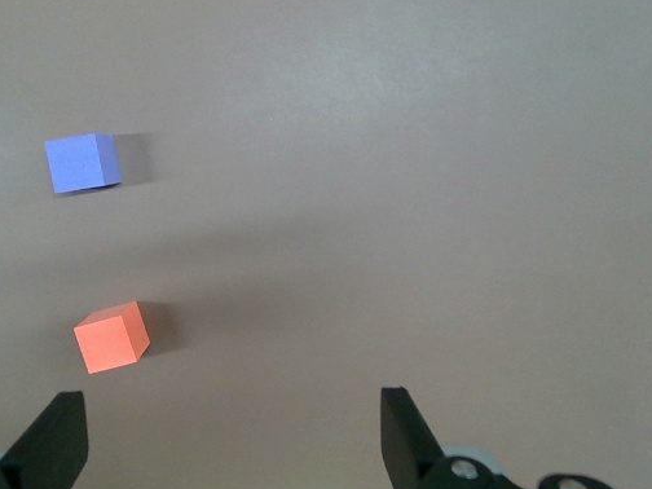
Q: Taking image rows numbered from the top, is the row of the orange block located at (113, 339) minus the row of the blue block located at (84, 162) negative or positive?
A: positive
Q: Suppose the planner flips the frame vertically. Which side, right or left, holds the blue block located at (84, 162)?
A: left
